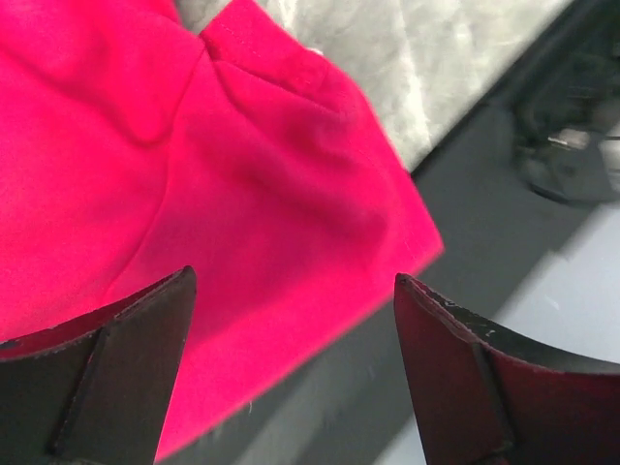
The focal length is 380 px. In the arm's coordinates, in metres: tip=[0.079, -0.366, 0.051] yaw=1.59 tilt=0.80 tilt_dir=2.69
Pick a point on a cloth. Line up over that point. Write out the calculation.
Cloth: pixel (165, 149)
Where the gripper would land: (269, 262)
Offset right in the image ~ -0.042 m
Offset up in the image ~ 0.050 m
Image right, in the arm's axes = (cos(yaw), sin(yaw)) = (cos(1.59), sin(1.59)) = (-0.019, 1.000)
Image up, in the arm's axes = (-sin(yaw), cos(yaw)) = (-1.000, -0.019)
Move = offset right * image right + offset up * image up = -0.042 * (-0.019, 1.000) + 0.050 * (-1.000, -0.019) = (-0.049, -0.043) m
New position = tip + move = (0.079, -0.366) + (-0.049, -0.043) = (0.030, -0.409) m
Distance to move = sqrt((-0.049)**2 + (-0.043)**2) = 0.065 m
Lined up before moving (within 0.02 m)? 0.065 >= 0.02, so no
